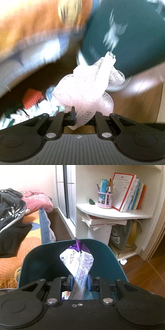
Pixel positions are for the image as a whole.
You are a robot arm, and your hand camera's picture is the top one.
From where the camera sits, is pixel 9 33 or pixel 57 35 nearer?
pixel 9 33

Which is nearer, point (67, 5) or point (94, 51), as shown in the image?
point (67, 5)

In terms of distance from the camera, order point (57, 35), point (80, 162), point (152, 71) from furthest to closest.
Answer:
point (152, 71) → point (57, 35) → point (80, 162)

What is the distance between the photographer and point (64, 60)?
0.501m

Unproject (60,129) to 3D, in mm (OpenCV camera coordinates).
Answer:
(-17, 36, 67)

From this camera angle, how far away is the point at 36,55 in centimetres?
18.1

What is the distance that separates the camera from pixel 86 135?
61 millimetres

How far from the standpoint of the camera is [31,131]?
5.7 centimetres

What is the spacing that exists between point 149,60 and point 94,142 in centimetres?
20.7

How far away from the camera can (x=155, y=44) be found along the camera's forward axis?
5.07 inches

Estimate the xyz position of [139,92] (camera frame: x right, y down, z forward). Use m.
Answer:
(0.448, 0.072, 0.643)

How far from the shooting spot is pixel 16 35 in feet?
0.349

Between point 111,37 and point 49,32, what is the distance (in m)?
0.143

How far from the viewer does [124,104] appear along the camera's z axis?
0.565 m

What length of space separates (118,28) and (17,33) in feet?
0.645

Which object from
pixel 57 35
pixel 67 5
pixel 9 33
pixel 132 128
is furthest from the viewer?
pixel 57 35

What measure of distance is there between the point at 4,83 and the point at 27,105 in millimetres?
193

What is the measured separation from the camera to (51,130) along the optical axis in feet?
0.206

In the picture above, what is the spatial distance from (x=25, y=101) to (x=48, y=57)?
0.238 metres

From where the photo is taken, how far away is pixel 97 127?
7.0 centimetres

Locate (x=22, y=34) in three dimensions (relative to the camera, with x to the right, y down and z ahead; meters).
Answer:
(-0.095, -0.079, 0.116)

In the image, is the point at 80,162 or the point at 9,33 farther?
the point at 9,33

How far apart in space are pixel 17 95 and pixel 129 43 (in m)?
0.443
